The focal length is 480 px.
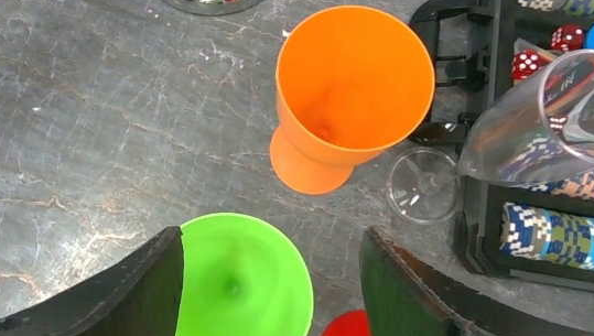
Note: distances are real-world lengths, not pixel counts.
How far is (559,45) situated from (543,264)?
0.597 feet

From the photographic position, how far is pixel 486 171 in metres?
0.283

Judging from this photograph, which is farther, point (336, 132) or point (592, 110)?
point (336, 132)

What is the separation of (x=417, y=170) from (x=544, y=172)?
17.8 cm

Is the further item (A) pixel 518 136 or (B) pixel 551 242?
(B) pixel 551 242

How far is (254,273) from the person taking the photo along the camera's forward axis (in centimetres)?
31.7

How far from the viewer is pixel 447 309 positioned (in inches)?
3.32

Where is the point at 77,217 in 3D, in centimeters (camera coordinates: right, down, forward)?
(-18.0, 4.1, 38.1)

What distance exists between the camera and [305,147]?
273mm

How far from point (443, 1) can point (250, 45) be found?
6.81 inches

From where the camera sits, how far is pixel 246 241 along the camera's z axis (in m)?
0.287

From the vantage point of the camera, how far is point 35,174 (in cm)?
38.5

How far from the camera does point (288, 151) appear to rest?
40.8 cm

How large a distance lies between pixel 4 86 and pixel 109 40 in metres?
0.097

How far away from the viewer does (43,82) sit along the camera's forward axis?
1.318ft

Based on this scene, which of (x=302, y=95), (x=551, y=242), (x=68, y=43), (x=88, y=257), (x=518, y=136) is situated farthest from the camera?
(x=68, y=43)

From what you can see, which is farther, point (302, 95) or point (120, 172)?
point (120, 172)

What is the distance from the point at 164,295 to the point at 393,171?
323mm

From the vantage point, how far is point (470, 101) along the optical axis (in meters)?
0.412

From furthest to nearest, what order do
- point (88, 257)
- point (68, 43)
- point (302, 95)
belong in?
point (68, 43), point (88, 257), point (302, 95)

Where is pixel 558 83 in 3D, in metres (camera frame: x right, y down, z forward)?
(0.128, -0.042, 0.240)

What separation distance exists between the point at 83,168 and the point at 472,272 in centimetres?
32.9

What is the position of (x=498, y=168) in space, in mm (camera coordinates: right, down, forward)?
(111, 0, 267)
